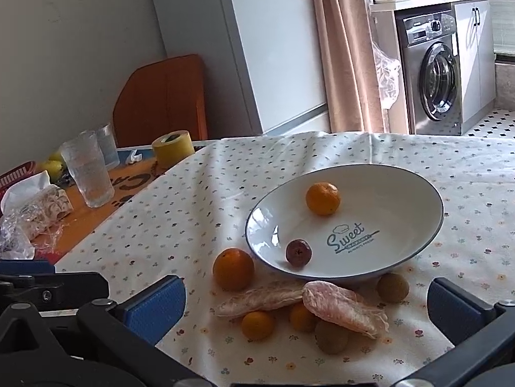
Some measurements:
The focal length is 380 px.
- If the orange fruit segment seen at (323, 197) drifted to the right in the image and the yellow tape roll didn't move, would the two get closer horizontally?
- No.
- For the shortest reach from an image edge to the white plate seen at (388, 216), should the arm enter from the left or right edge?
- Right.
- If the yellow tape roll were knocked straight sideways toward the farther of the photo's left and right edges, which edge would it head for, left or right?
- Right.
- If you ran a tape measure from the lens to each object, which of the yellow tape roll or the orange fruit segment would give the larger reading?
- The yellow tape roll.
